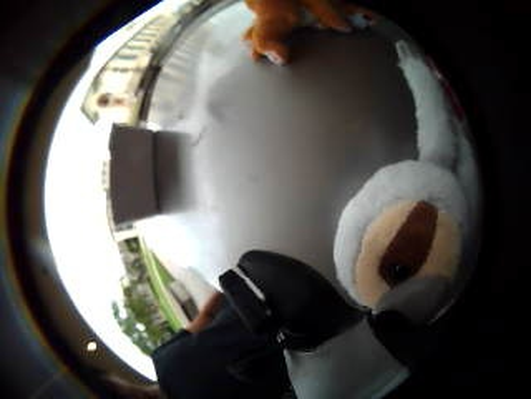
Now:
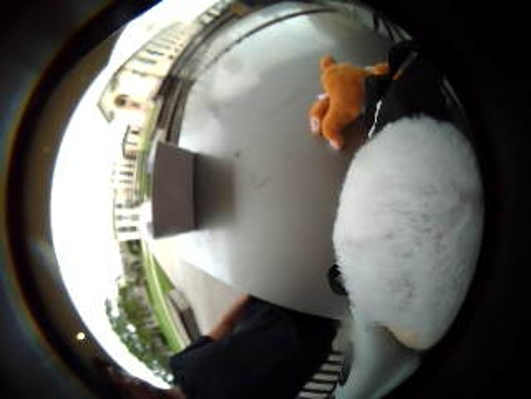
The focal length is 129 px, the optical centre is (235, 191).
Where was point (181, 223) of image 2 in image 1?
[142, 206]
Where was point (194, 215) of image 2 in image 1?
[156, 196]
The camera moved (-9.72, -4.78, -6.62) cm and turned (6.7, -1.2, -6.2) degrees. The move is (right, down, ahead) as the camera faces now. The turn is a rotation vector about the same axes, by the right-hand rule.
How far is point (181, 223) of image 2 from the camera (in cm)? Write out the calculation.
Same point in image 1: (142, 206)
Lens distortion: too large to triangulate
Estimated depth ≈ 39.0 cm
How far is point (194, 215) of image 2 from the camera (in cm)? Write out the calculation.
Same point in image 1: (156, 196)
Lens distortion: too large to triangulate
Estimated depth ≈ 43.2 cm
